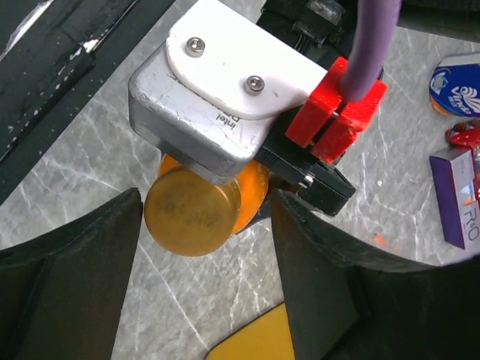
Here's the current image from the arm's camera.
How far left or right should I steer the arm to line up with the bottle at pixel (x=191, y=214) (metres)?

0.005 to the left

